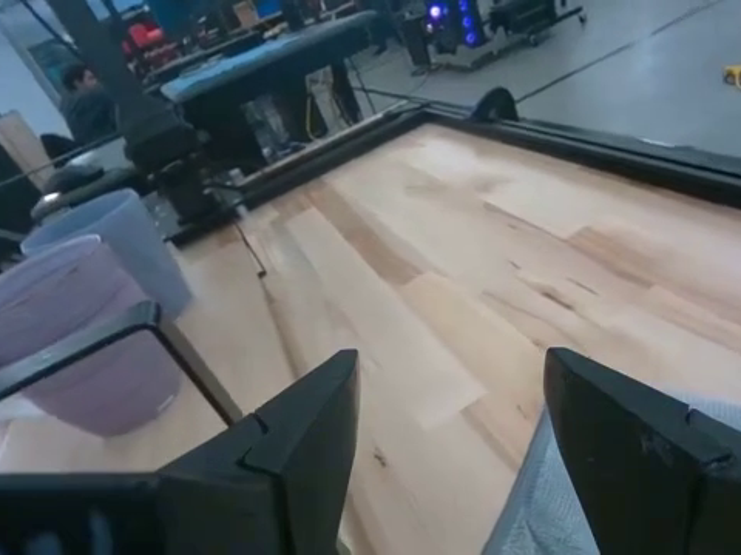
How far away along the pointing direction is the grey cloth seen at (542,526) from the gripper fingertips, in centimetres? 6.5 centimetres
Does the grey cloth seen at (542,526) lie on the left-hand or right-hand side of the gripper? right
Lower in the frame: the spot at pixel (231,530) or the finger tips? the spot at pixel (231,530)
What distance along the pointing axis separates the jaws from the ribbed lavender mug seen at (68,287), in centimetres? 14.6 centimetres
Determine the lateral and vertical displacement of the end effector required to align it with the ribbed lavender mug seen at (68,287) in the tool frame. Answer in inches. left by 7.3 inches / down by 1.6 inches
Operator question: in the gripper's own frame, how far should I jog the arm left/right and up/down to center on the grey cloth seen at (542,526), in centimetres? right by 4.8 centimetres / down by 11.6 centimetres
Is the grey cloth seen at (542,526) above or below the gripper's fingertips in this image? below
